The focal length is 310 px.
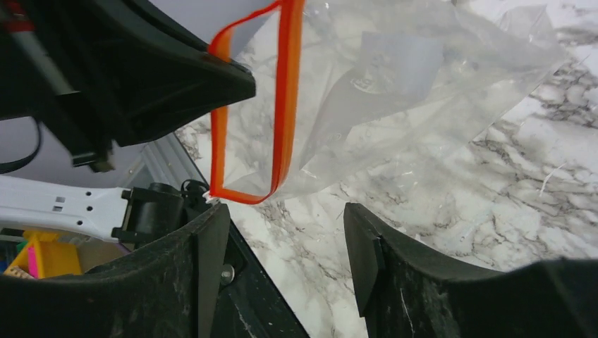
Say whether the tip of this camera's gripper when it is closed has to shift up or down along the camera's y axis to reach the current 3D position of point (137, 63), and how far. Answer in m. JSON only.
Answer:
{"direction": "up", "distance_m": 0.070}

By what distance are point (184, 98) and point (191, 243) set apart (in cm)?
10.7

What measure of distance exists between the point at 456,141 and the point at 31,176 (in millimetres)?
710

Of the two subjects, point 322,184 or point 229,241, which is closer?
point 322,184

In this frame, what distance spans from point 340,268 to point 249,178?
0.207 m

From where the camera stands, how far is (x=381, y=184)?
0.383m

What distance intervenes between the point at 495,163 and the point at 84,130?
14.27 inches

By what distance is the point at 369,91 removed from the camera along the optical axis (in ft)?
1.416

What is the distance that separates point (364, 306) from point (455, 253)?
10.07 inches

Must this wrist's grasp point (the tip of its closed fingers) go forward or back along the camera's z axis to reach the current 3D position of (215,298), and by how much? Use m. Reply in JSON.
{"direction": "back", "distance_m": 0.025}

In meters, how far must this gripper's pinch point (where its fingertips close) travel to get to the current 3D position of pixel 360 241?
0.046

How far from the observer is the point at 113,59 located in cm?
13.7

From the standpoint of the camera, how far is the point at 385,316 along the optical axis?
8.5 cm

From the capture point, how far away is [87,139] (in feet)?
0.462

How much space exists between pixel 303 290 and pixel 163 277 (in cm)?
33.9

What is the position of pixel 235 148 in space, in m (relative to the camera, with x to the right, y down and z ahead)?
(-0.113, -0.040, 0.530)

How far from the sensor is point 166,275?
0.078m

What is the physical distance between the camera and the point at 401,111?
40.0 centimetres

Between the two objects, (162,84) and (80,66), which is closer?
(80,66)

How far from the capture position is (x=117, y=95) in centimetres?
14.5

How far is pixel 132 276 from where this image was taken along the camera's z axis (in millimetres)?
65

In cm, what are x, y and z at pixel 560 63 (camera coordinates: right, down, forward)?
(28.1, -11.7, 32.7)

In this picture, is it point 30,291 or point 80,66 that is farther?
point 80,66

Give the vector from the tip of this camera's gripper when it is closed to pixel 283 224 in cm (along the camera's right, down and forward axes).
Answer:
(-1.9, 5.8, 28.5)

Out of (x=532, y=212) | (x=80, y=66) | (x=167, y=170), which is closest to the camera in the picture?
(x=80, y=66)

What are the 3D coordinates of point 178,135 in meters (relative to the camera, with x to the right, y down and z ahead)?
(-0.252, -0.073, 0.623)

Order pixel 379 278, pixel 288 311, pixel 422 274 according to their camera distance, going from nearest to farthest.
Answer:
pixel 422 274, pixel 379 278, pixel 288 311
